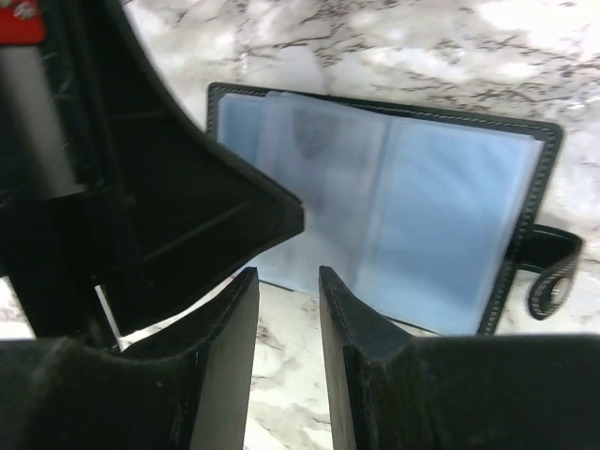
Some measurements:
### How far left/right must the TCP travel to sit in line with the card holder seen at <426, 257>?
Roughly 61 millimeters right.

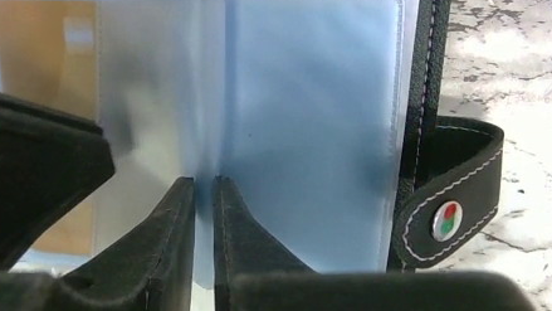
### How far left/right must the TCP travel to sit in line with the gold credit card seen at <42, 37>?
Roughly 47 millimeters left.

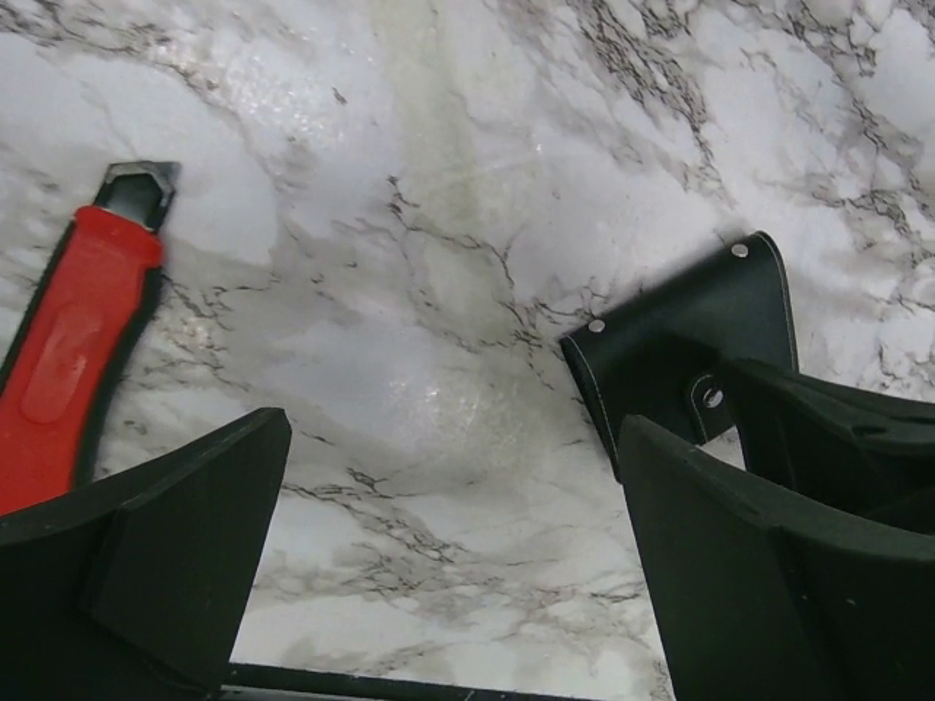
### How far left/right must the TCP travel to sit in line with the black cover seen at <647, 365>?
Roughly 82 millimeters right.

